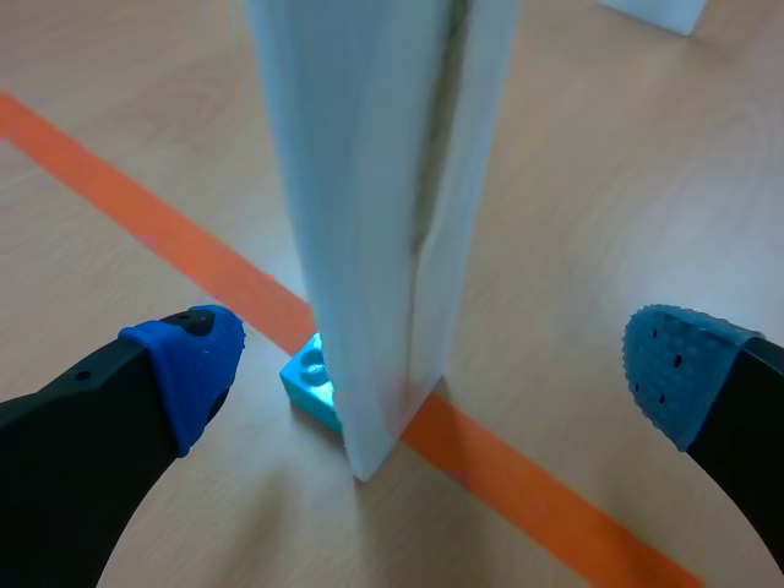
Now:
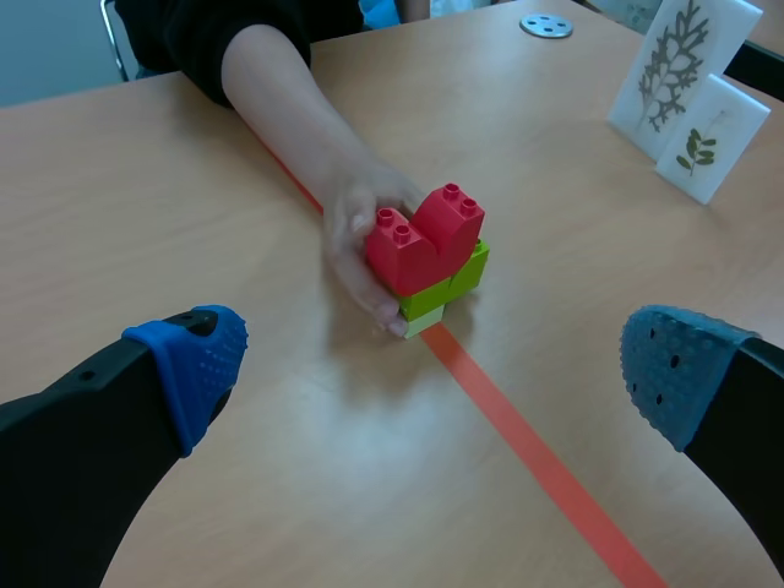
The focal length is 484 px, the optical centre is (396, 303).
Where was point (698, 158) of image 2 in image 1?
out of view
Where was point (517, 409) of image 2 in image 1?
[575, 489]
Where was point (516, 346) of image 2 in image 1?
[521, 351]
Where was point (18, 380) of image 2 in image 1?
out of view
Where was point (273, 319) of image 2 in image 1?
hidden
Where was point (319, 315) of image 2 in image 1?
hidden
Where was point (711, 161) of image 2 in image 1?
out of view
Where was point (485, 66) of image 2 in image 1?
out of view
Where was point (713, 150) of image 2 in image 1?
out of view
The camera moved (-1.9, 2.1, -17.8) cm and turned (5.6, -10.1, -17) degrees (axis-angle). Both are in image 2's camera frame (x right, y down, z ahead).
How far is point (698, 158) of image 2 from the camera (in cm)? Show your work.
Match in image 1: out of view, so can't triangulate
Depth: about 43.7 cm
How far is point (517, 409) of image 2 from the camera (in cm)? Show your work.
Match in image 1: (575, 489)
Lens distortion: small
Without the rotation = (575, 489) rotated by (-5.6, 10.1, 17) degrees = (610, 627)
Shift in y = 627 - 409 = 218 px
Pixels from centre = 627 - 303 = 324 px
Depth = (focal length * move down - pixels from centre * move ahead) / shift = (484 * 2.1 - 324 * (-17.8)) / 218 = (1016.4 - (-5767.2)) / 218 = 6783.6 / 218 = 31.1 cm
